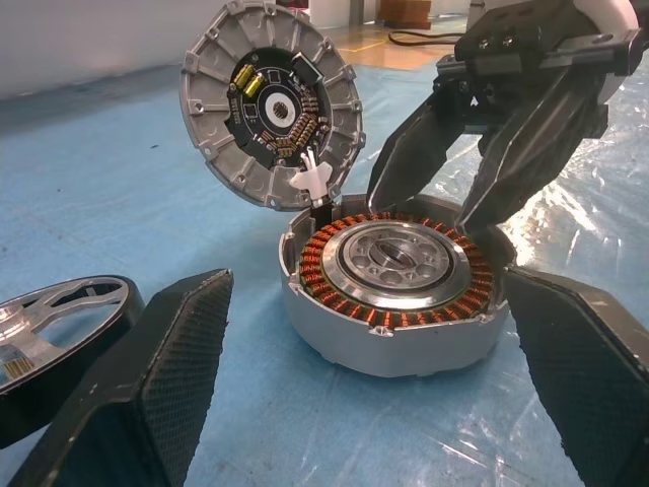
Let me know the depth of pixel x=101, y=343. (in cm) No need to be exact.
Somewhere near 14 centimeters.
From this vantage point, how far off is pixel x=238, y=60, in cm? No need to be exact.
The depth is 16 centimeters.
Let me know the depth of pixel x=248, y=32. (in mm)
It's 164 millimeters away.
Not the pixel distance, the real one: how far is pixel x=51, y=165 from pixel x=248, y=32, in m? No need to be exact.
That's roughly 0.25 meters.
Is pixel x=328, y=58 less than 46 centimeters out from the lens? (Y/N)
Y
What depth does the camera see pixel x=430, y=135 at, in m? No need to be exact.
I'd say 0.17 meters.
